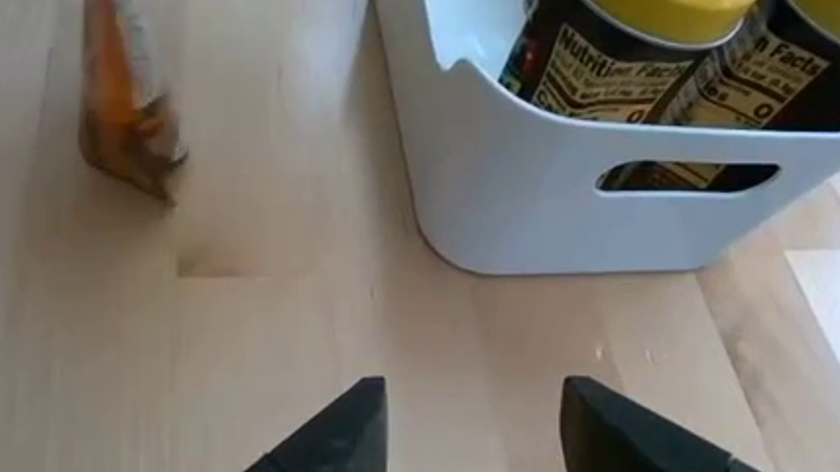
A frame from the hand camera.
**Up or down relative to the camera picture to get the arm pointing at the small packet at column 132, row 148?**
Up

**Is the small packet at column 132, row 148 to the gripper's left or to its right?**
Left

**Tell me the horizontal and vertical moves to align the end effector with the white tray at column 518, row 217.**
0.019 m to the right, then 0.014 m up

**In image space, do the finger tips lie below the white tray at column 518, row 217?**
Yes

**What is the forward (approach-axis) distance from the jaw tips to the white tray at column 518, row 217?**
Around 0.089 m

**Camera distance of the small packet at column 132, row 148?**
Around 0.200 m

